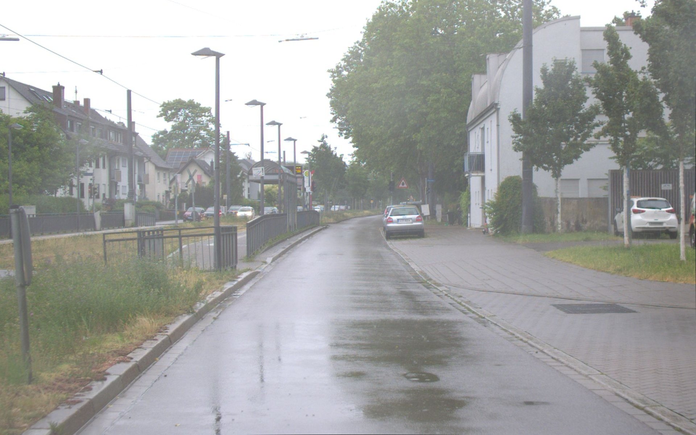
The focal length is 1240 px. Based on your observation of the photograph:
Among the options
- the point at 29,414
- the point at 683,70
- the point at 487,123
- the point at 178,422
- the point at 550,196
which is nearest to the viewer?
the point at 29,414

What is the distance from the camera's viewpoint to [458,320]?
16436 millimetres

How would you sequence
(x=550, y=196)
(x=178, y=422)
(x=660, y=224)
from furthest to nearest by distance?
(x=550, y=196) > (x=660, y=224) > (x=178, y=422)

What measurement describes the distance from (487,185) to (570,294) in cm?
4627

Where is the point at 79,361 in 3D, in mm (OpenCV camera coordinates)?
(-2096, 1163, 9768)

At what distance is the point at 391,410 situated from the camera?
8.93 m

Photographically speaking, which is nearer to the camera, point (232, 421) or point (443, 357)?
point (232, 421)

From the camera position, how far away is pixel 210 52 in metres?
25.6

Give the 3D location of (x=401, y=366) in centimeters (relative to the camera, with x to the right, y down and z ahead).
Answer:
(51, 140, 1141)

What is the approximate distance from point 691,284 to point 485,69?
5257cm

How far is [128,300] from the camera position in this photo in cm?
1339

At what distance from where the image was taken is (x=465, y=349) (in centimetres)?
1270

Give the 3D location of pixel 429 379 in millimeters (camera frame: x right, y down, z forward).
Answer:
(720, 1418, 10665)

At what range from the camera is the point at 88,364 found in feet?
33.3

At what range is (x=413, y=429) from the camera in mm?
8259

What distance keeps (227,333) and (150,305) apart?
1.31m

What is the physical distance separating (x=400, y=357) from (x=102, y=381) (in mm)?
3376

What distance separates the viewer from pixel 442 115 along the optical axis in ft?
240

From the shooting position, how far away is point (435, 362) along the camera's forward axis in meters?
11.6

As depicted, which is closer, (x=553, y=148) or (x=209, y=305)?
(x=209, y=305)

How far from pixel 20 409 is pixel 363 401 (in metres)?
2.60

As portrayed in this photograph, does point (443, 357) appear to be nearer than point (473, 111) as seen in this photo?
Yes

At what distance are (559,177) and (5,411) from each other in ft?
156
